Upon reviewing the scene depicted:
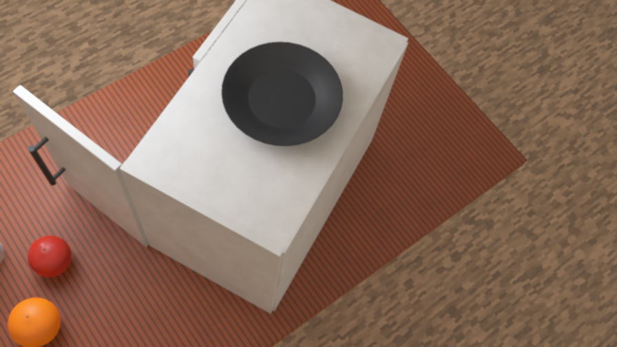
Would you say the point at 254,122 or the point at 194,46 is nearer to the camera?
the point at 254,122

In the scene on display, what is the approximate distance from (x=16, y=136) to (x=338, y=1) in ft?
2.449

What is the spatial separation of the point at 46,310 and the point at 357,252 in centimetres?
55.9

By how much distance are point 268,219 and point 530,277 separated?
4.086ft

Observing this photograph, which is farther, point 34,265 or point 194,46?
point 194,46

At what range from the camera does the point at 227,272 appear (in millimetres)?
1127

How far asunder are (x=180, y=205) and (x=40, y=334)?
375 mm

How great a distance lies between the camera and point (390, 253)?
128.4 centimetres

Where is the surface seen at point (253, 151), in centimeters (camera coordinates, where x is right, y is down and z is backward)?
(-7.9, -3.2, -97.3)

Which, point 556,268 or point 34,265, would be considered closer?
point 34,265

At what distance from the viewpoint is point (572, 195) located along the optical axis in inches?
81.11

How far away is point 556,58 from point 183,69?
1405 mm

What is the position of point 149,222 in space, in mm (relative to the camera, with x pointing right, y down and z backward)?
(-262, 81, -1109)

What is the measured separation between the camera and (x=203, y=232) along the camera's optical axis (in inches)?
39.28

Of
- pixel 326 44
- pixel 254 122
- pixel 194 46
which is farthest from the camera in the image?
pixel 194 46

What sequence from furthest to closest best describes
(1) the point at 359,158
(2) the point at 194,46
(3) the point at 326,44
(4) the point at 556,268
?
(4) the point at 556,268
(2) the point at 194,46
(1) the point at 359,158
(3) the point at 326,44

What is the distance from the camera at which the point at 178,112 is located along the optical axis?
989 millimetres

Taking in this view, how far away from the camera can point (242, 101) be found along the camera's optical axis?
0.997 meters

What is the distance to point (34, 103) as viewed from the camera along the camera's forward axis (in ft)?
3.196

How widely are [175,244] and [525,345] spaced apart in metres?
1.145

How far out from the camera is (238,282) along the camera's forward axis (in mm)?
1143

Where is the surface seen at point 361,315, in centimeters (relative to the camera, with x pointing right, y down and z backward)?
(14.5, 39.1, -184.6)

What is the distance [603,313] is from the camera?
6.266ft
